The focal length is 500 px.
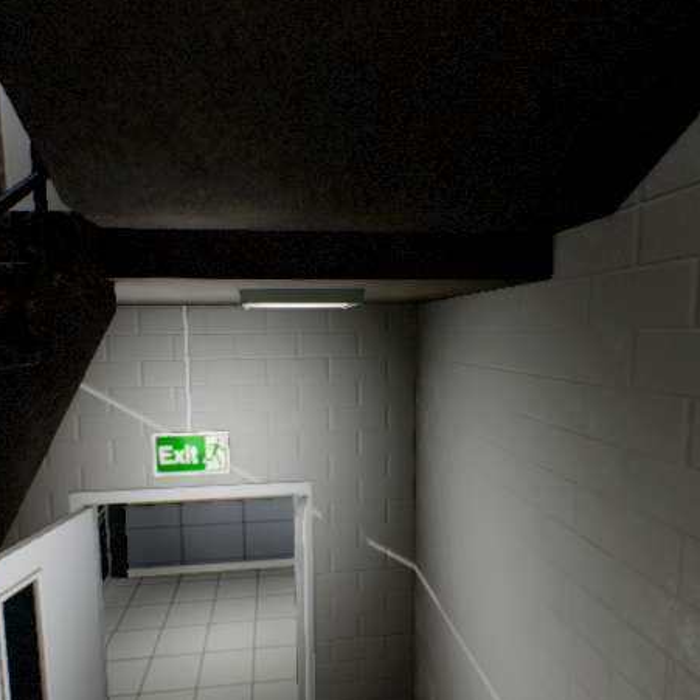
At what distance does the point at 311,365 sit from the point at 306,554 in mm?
1222

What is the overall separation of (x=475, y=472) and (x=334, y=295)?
1.13 m

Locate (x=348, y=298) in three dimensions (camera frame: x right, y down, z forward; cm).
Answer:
(-1, -20, 209)

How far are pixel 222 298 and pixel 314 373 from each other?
93cm

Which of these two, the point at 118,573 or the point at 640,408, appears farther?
the point at 118,573

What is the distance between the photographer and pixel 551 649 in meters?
1.77

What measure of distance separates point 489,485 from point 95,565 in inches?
99.1

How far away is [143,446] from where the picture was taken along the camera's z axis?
311 centimetres

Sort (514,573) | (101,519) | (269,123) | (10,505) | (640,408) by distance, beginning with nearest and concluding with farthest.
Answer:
1. (10,505)
2. (269,123)
3. (640,408)
4. (514,573)
5. (101,519)

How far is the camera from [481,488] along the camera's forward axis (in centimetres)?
236

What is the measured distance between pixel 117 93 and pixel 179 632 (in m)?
5.50

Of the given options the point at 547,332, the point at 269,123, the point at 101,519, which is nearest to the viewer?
the point at 269,123

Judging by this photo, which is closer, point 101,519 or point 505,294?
point 505,294

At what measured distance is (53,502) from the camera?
9.93 feet

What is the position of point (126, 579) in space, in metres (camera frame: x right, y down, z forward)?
(-2.91, 3.00, 6.12)

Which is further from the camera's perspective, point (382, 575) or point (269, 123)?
point (382, 575)

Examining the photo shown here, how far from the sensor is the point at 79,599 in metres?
2.86

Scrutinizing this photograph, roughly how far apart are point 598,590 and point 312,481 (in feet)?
6.76

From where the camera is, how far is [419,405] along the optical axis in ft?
10.9

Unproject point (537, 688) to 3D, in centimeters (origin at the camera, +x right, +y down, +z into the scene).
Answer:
(72, 131, 185)

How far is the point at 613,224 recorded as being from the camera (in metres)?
1.50

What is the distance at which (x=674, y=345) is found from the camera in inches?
50.1

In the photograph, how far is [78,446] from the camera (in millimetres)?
3044
